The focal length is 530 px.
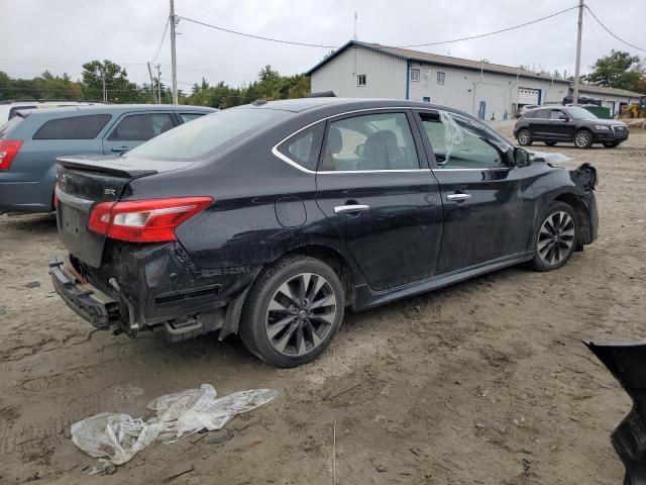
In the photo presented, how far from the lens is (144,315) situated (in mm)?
2803

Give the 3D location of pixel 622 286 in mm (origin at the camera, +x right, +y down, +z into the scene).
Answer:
(2701, 396, 4828)

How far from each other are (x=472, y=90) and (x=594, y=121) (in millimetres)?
28994

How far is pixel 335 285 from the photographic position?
3.46 metres

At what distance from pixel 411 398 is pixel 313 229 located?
114 cm

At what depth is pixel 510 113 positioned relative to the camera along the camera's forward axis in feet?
167

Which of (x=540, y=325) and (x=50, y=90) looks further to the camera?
(x=50, y=90)

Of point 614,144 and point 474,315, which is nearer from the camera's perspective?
point 474,315

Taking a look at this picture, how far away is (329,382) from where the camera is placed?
3.25 m

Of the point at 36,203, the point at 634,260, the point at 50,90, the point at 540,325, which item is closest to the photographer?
the point at 540,325

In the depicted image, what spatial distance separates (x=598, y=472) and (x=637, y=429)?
706 mm

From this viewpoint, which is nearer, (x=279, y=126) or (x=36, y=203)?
(x=279, y=126)

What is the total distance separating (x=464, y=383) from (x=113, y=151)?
5791 mm

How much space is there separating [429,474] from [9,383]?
100 inches

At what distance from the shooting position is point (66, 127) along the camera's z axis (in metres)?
6.89

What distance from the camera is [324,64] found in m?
45.7

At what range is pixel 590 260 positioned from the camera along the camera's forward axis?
5.63 metres

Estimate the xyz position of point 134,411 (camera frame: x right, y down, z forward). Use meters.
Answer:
(-1.03, 0.93, 2.94)

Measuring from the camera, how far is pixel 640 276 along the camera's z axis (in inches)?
201

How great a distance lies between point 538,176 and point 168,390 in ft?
11.8

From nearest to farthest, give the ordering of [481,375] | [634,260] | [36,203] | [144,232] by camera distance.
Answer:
[144,232], [481,375], [634,260], [36,203]

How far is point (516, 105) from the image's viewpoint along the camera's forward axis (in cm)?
5103

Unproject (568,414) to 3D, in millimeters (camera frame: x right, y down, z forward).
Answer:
(1320, 924, 2873)
